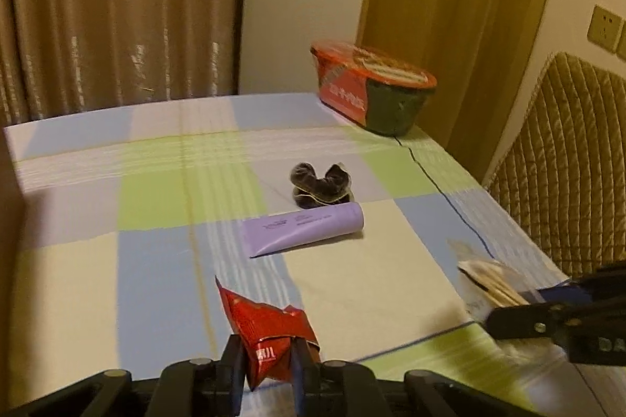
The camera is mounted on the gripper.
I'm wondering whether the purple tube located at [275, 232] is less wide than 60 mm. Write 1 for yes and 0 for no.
1

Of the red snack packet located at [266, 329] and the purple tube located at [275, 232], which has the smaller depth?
the red snack packet

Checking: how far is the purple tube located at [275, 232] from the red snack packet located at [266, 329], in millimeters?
about 208 mm

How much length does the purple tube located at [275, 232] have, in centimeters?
about 11.1 cm

